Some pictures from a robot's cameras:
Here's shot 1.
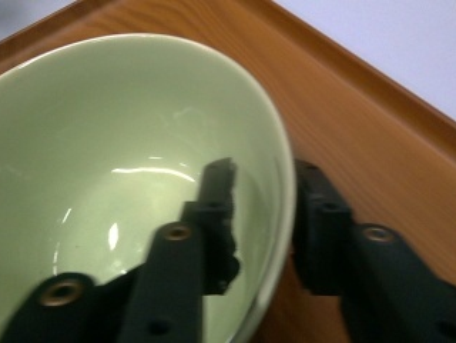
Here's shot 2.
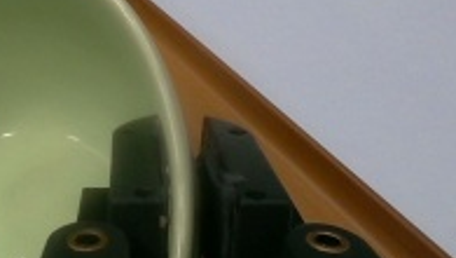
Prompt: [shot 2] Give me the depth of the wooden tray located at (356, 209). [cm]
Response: 19.9

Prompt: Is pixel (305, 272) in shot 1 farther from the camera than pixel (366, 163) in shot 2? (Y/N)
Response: N

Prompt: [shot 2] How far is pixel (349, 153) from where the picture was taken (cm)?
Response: 22.1

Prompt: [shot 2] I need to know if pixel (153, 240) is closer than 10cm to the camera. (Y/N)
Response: Y

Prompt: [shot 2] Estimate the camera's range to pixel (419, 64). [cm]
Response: 25.4

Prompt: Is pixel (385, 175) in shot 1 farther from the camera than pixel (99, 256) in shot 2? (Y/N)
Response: Y

